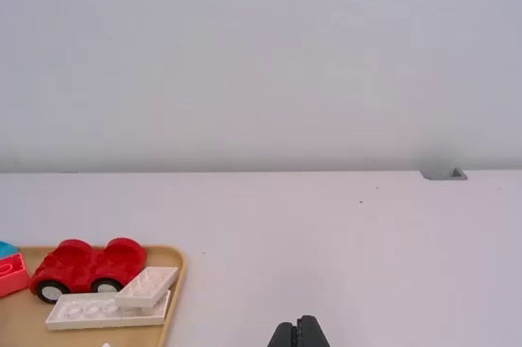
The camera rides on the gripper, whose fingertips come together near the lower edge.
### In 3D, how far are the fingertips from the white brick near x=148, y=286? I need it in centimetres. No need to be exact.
It measures 27 centimetres.

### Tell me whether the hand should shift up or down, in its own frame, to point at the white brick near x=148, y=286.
For pointing at the white brick near x=148, y=286, the required vertical shift in the gripper's frame is down.

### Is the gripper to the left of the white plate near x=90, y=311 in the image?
nope

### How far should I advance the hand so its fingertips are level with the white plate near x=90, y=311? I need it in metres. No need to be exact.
The white plate near x=90, y=311: 0.17 metres.

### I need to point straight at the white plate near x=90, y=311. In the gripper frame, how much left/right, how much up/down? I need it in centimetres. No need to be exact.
Move the gripper 17 centimetres to the left and 15 centimetres down.

